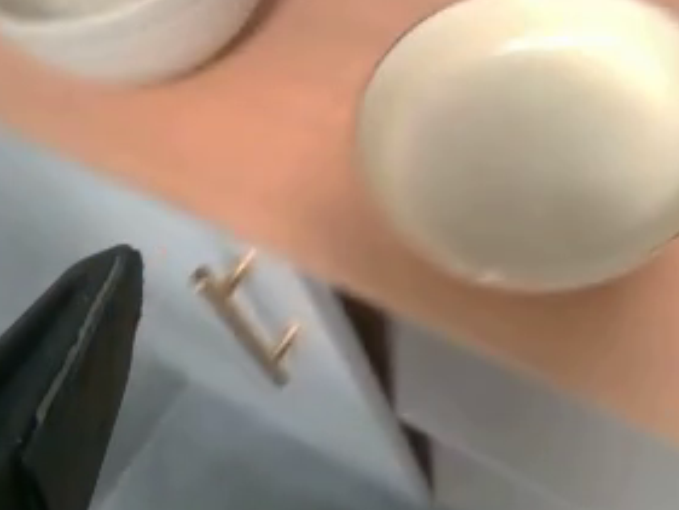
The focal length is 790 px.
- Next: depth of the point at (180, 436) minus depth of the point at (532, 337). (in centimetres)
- 87.8 cm
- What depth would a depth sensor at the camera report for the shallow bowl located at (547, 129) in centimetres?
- 29.7 cm
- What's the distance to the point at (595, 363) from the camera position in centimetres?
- 24.8 cm
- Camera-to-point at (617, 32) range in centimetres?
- 31.3 cm
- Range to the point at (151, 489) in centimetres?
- 111.0 cm
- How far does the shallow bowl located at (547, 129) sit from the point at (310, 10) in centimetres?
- 12.3 cm
